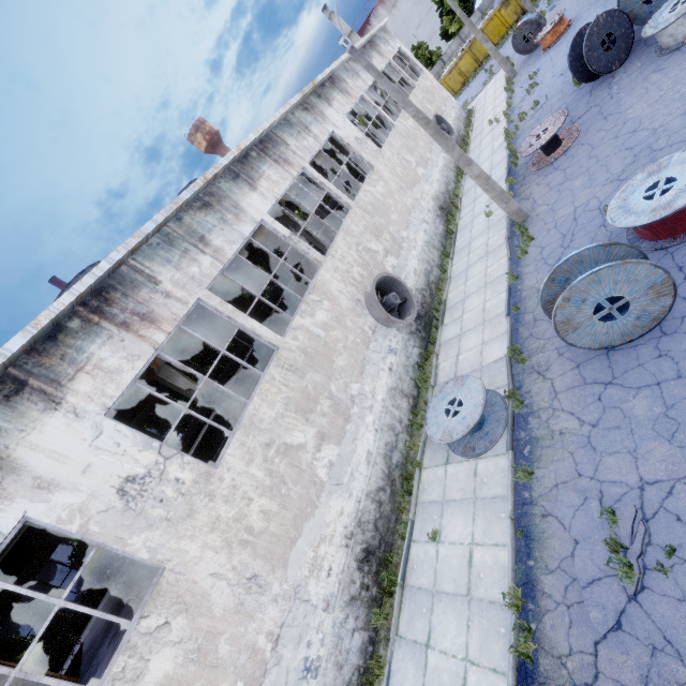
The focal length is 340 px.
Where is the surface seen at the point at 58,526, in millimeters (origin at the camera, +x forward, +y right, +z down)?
(6176, -5124, 3310)

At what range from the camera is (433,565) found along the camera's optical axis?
323 inches

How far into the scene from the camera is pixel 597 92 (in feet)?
46.4

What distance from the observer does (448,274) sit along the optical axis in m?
15.8

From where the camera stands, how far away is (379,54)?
80.4 ft

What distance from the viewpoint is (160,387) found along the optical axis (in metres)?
22.1

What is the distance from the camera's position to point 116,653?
238 inches

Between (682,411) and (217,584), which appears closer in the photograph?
(682,411)

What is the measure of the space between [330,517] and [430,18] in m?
86.4

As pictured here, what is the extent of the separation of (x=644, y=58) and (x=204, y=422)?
28.1m

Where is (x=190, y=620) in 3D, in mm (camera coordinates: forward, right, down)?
(6641, -2957, 5364)

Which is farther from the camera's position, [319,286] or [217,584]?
[319,286]

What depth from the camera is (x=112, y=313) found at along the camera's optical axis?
808 cm

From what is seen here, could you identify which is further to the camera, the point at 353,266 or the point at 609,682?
the point at 353,266

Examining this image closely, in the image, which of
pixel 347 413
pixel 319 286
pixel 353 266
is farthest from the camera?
pixel 353 266

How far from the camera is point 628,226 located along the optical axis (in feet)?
25.7

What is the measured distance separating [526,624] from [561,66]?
25557mm

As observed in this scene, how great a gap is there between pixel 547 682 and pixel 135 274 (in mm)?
11530

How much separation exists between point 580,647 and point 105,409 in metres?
9.48

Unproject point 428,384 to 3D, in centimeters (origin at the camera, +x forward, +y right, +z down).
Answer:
(1257, 312, 151)

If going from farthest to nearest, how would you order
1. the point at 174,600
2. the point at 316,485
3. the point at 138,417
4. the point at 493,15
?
the point at 493,15, the point at 138,417, the point at 316,485, the point at 174,600

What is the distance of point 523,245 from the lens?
40.8 feet

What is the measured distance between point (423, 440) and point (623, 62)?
1690 centimetres
